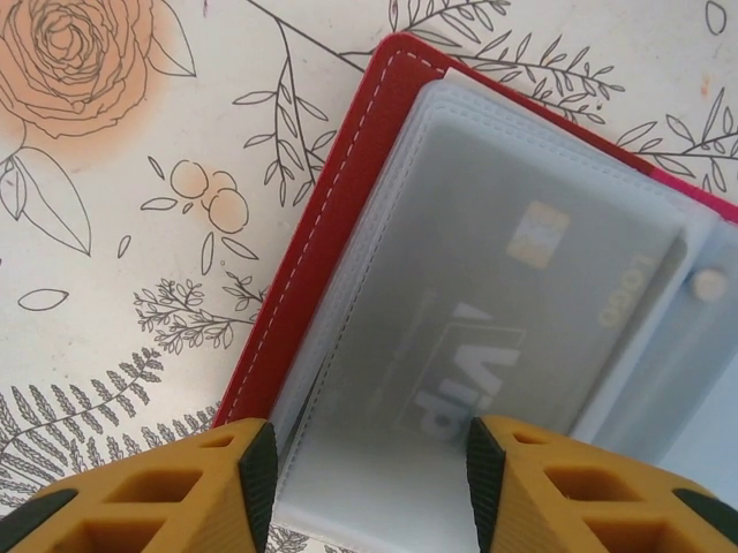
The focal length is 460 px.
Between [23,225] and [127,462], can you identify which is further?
[23,225]

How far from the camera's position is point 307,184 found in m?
0.10

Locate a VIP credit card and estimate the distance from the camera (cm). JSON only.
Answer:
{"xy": [496, 323], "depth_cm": 9.0}

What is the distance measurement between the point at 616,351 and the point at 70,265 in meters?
0.12

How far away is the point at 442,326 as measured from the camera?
0.298 feet

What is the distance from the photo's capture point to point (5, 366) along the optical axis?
0.11 meters

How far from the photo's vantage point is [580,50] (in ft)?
0.29

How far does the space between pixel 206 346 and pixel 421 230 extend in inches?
2.24

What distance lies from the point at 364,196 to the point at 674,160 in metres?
0.06

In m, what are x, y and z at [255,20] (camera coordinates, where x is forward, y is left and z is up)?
(0.089, 0.023, 0.051)

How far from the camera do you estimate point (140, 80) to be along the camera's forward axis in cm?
9.3

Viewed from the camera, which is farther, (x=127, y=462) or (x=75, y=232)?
(x=75, y=232)

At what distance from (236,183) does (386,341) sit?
0.151ft

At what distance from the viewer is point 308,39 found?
0.294ft

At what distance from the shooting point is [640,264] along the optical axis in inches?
3.41

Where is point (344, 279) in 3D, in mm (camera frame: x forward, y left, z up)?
(90, 5, -1)

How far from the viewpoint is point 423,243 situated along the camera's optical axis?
0.09 meters
